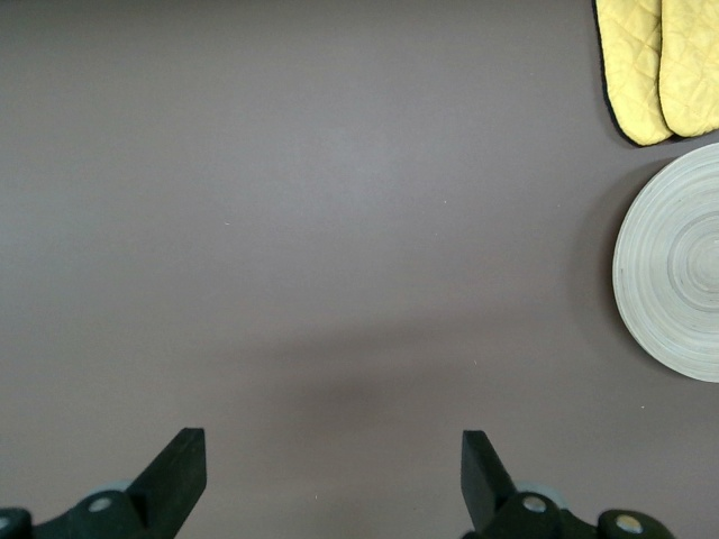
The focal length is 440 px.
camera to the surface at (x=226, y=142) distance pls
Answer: The depth is 547 mm.
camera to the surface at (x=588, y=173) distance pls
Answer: The depth is 553 mm.
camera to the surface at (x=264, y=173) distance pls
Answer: The depth is 550 mm.
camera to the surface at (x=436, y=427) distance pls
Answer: The depth is 581 mm.
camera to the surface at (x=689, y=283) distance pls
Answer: The depth is 557 mm.
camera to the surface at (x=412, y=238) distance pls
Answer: The depth is 556 mm.
